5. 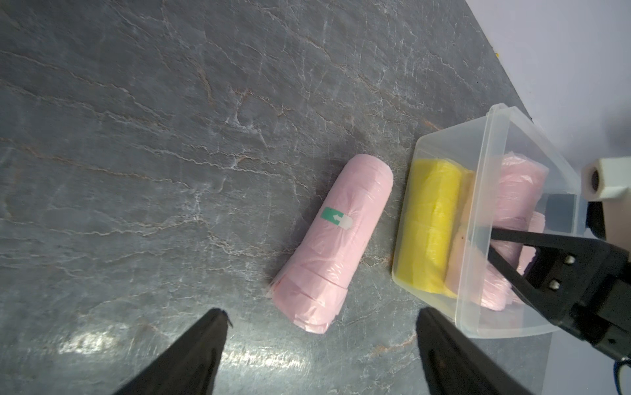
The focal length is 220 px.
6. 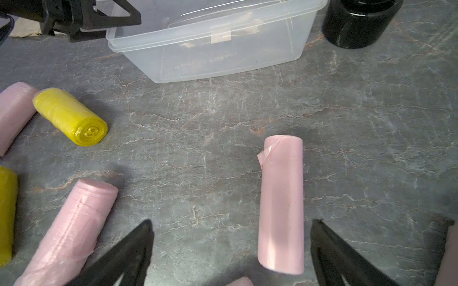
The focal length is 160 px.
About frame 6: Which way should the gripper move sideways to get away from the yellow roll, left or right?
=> Right
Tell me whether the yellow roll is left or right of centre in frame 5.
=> Right
